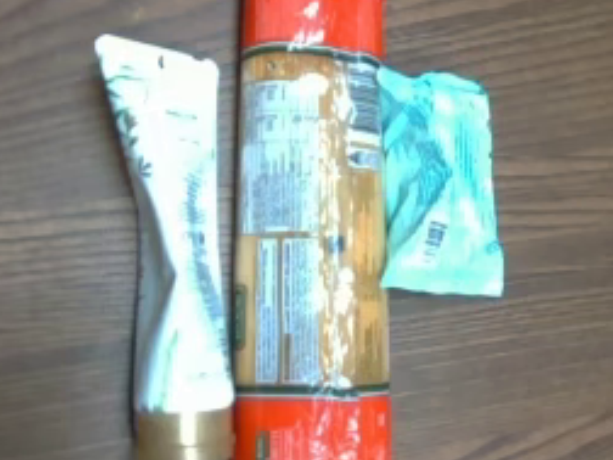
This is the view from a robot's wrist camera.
The packet @ [446, 247] is how far from the orange pasta bag @ [310, 298]? Tell me briefly.
Answer:
The distance of the orange pasta bag @ [310, 298] from the packet @ [446, 247] is about 8.4 cm.
What depth would a depth sensor at the camera report for the orange pasta bag? Tell me briefly.
Answer:
The orange pasta bag sits 40.6 cm from the camera.
i wonder if the packet @ [446, 247] is wider than 2.9 cm
Return a boolean.
Answer:
true
what is distance of the packet @ [446, 247] to the camera
Tell me briefly.
Answer:
Measured from the camera, the packet @ [446, 247] is 43.9 cm away.
How long is the packet @ [446, 247] in actual size? Tell me briefly.
Answer:
The maximum extent of the packet @ [446, 247] is roughly 12.3 cm.
